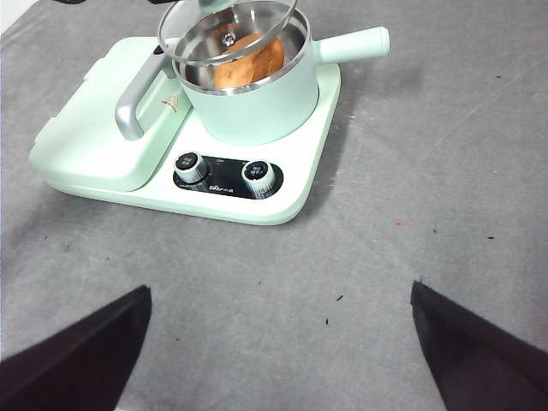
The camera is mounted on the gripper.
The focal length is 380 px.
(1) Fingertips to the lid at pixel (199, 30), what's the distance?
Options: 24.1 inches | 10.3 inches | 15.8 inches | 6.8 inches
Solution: 15.8 inches
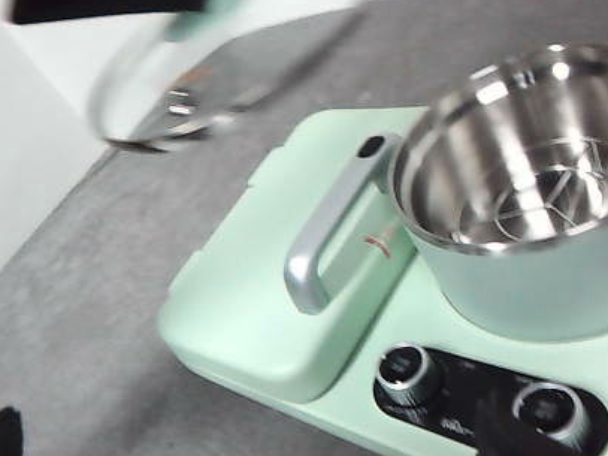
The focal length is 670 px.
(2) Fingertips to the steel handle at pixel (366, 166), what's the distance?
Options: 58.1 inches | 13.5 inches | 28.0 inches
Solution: 13.5 inches
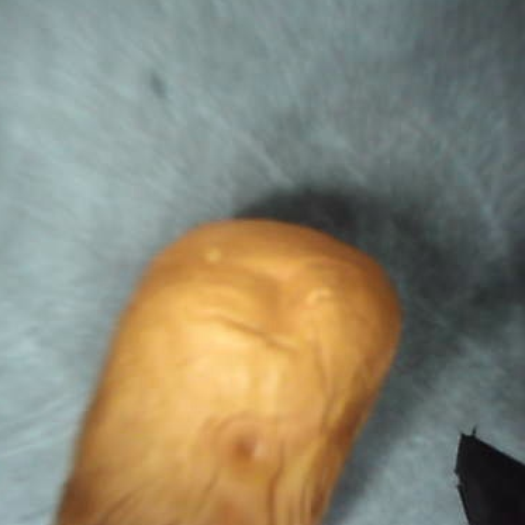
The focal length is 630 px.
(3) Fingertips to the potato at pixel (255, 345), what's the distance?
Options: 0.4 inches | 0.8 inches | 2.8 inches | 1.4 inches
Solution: 1.4 inches
